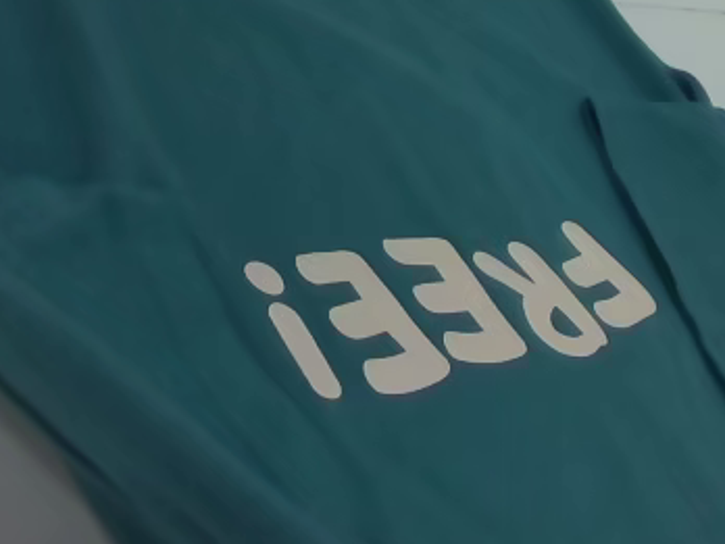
Compared with point (321, 1), is point (428, 307) farther from the camera? Return a boolean.

False

which is nearer, the shirt at (186, 48) or point (63, 401)

The nearer one is point (63, 401).

Guess how far point (665, 384) is from the lens.

Around 43.9 centimeters.

How far off is point (15, 96) from whoever took this picture?

Depth: 37.3 centimeters.

Not the pixel distance, the real one: how far is point (342, 349) from the shirt at (186, 48)?

13.6 centimeters or so.

What's the distance from my viewpoint to point (342, 349)?

36.6 centimeters or so.

Find the real distance, not the image one, between point (403, 146) and point (321, 1).

It comes to 8.9 centimeters.

Is point (403, 146) less than 30 centimeters out from the lens? Return a boolean.

False

